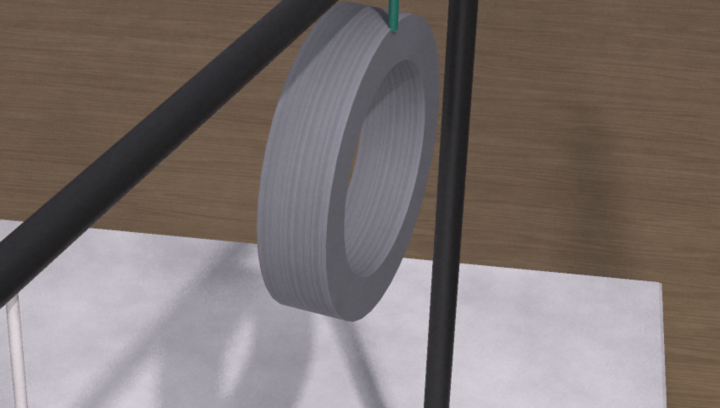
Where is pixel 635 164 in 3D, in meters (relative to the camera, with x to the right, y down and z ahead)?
(0.451, -0.065, 2.826)

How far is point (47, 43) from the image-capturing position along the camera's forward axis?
3145 millimetres

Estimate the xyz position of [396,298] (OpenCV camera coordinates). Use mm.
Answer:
(19, 51, 925)

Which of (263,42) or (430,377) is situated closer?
(263,42)

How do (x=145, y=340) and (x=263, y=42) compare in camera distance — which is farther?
(x=145, y=340)

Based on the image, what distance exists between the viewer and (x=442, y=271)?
2.229 feet

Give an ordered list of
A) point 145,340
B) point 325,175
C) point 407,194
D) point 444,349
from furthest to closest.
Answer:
1. point 145,340
2. point 444,349
3. point 407,194
4. point 325,175

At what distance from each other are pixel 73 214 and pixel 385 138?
0.847ft

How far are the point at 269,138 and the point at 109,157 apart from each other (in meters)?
0.15

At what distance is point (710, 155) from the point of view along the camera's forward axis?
286.1 cm

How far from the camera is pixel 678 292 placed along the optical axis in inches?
98.52

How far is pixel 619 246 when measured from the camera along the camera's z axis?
260.5 cm

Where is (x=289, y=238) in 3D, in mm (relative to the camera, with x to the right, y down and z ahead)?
(-23, 11, 549)

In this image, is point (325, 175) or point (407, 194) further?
point (407, 194)

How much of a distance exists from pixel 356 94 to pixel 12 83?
2.54 m

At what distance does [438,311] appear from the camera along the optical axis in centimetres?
68.9

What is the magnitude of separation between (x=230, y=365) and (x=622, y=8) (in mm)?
2599

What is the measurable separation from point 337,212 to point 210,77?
4.80 inches

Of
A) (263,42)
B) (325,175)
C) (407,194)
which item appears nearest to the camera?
(263,42)

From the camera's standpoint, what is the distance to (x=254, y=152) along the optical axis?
282.1 cm

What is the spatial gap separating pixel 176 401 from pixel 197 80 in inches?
16.94

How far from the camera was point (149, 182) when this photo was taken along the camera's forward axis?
2.73 meters

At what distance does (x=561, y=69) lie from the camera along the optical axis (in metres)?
3.12
